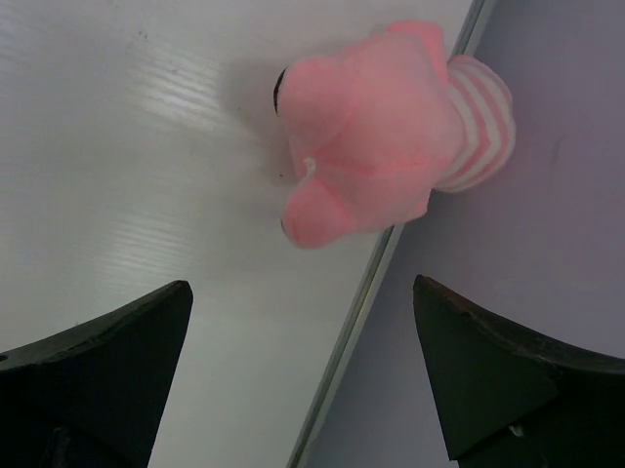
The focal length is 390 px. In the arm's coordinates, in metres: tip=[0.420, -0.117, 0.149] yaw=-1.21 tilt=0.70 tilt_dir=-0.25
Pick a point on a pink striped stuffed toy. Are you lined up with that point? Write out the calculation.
Pink striped stuffed toy: at (392, 124)
Going straight down, the gripper lands at: (224, 214)
Gap right in the picture ≈ 0.066 m
Gap up in the picture ≈ 0.059 m
Picture right, in the arm's axes = (cos(yaw), sin(yaw)) = (cos(-1.21), sin(-1.21)) = (0.353, -0.936)
Picture up, in the arm's axes = (-sin(yaw), cos(yaw)) = (0.936, 0.353)
Move = gap right × picture right + gap up × picture up = 0.066 × (0.353, -0.936) + 0.059 × (0.936, 0.353) = (0.079, -0.041) m
Target = tip + move = (0.420, -0.117) + (0.079, -0.041) = (0.499, -0.158) m
Distance to move = √(0.079² + (-0.041)²) = 0.089 m
Lined up (within 0.02 m)? 0.089 ≥ 0.02, so no
